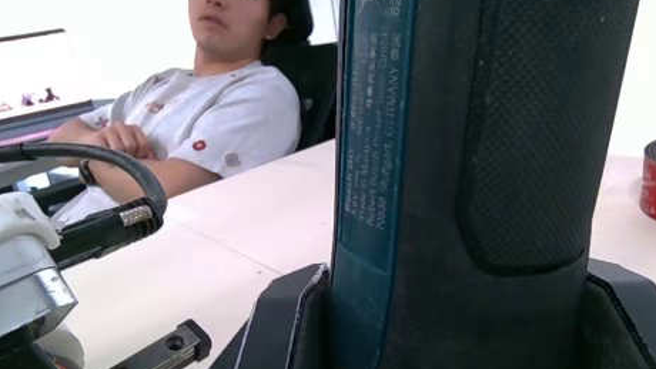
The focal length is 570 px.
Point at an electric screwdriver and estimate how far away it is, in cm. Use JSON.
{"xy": [487, 29], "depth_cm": 5.8}
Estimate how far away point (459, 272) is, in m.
0.067
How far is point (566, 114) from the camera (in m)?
0.063
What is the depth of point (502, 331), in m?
0.070
